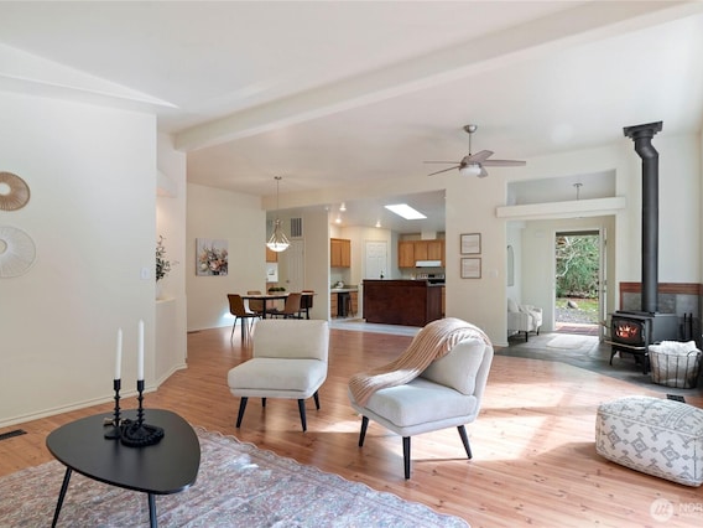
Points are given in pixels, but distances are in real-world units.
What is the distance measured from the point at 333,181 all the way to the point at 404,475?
6.20 meters

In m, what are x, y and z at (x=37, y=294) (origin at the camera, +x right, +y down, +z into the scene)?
(-2.60, 0.25, 3.64)

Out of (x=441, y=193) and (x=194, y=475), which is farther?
(x=441, y=193)

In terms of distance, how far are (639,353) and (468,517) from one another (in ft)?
13.0

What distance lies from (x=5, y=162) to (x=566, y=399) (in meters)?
5.21

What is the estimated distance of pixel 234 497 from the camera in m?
2.30

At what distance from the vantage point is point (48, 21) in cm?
287

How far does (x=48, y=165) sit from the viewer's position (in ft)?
12.2

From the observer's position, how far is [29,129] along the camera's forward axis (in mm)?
3599

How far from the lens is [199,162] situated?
674 centimetres

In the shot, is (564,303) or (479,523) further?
(564,303)

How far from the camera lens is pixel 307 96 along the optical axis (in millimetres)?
3958

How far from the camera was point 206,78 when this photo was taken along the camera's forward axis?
3.68 metres

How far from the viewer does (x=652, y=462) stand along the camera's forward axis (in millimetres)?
2441

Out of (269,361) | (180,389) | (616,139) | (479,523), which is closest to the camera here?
(479,523)

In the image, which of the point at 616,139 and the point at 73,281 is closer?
the point at 73,281

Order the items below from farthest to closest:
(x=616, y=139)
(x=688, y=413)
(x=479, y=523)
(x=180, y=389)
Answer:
(x=616, y=139), (x=180, y=389), (x=688, y=413), (x=479, y=523)

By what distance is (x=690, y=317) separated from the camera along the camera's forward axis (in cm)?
491

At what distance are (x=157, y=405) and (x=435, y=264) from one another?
9.50 meters

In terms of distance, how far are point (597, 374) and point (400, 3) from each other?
4485 mm

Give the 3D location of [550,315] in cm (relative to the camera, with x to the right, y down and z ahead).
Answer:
(407, 105, 859)

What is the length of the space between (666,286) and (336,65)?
15.8 feet

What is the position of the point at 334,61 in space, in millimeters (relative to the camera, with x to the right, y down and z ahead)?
(-127, -1590, 3363)
